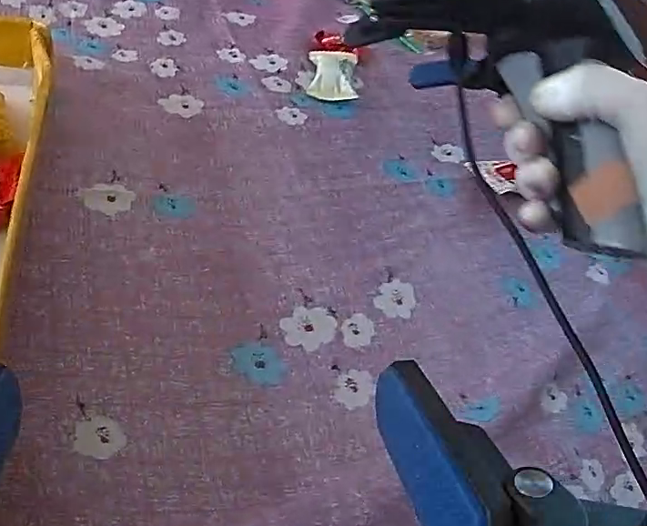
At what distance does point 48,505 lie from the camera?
153 mm

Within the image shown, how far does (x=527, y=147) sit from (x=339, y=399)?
0.141 metres

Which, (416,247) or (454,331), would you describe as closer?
(454,331)

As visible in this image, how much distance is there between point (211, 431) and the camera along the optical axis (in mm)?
195

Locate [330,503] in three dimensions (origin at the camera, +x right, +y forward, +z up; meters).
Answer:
(0.006, 0.192, -0.087)

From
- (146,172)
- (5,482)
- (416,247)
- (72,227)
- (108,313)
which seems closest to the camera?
(5,482)

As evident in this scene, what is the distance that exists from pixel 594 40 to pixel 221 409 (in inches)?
8.98

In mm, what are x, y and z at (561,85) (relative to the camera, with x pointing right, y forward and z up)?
(110, 228, 75)

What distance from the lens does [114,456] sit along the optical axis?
0.175m

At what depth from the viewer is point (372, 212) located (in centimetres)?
30.9

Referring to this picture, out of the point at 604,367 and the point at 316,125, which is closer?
the point at 604,367

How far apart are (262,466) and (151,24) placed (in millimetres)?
309

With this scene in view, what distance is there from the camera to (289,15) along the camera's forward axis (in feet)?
1.414

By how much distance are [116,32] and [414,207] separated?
232 mm

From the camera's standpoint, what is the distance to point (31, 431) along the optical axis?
0.551 ft

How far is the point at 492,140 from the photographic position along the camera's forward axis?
414 millimetres

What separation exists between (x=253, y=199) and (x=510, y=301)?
15.2cm

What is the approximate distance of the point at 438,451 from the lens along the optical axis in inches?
3.59

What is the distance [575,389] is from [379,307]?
119mm

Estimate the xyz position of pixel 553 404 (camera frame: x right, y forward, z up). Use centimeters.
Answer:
(11.8, 26.1, -7.1)

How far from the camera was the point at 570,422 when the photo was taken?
0.257m

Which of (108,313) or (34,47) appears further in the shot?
(34,47)

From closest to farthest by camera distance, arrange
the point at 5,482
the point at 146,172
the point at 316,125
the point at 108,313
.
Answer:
the point at 5,482 → the point at 108,313 → the point at 146,172 → the point at 316,125
